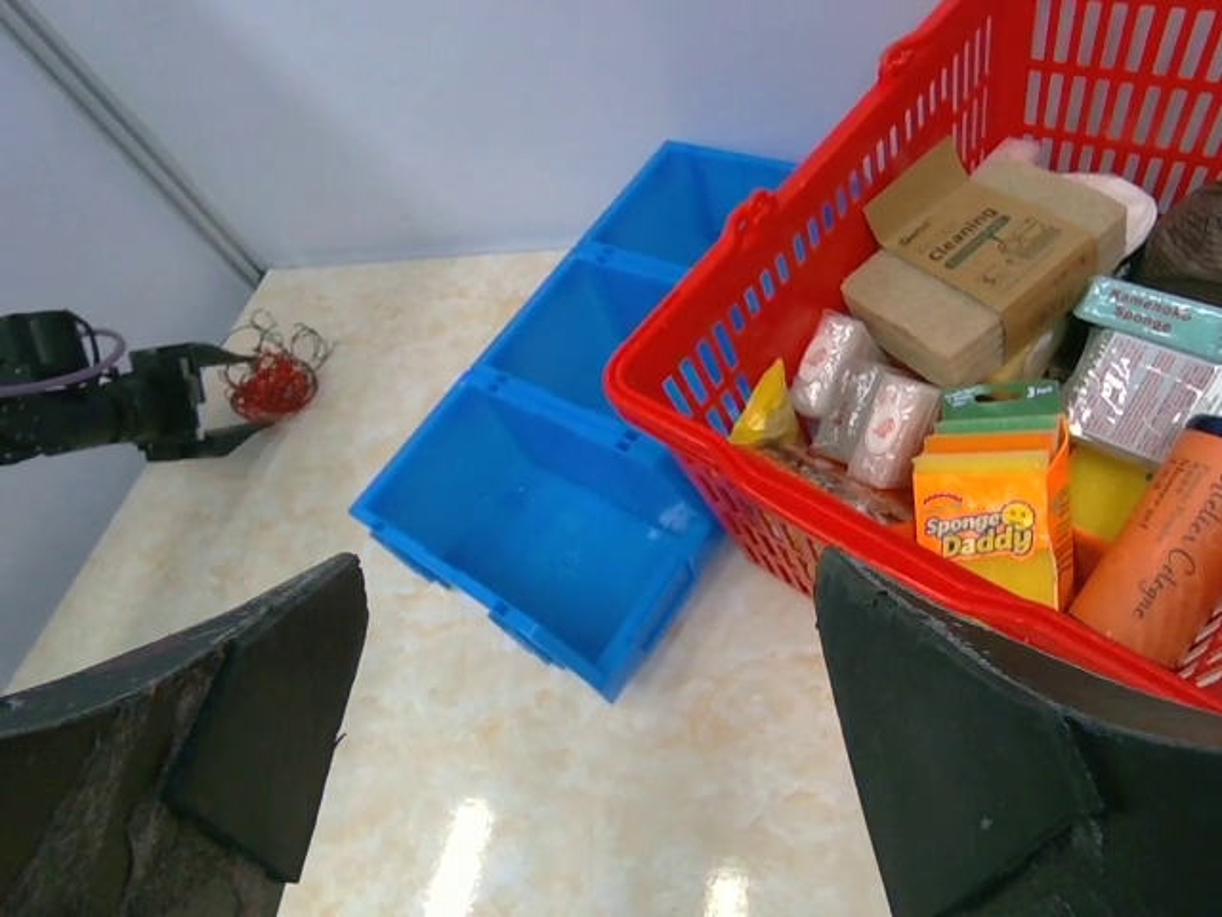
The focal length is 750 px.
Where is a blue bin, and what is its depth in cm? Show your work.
Pixel: (558, 520)
Opposite edges: (421, 428), (678, 607)
Size in the image = sqrt((678 - 421)**2 + (607 - 428)**2) = 313 px
True size ~ 24.8 cm
Distance from the camera = focal length * true size / size in the image = 750 * 24.8 / 313 = 59.4 cm
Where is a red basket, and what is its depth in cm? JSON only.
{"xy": [1110, 81], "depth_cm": 51.5}
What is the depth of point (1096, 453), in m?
0.45
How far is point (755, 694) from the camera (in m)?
0.53
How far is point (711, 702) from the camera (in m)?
0.53
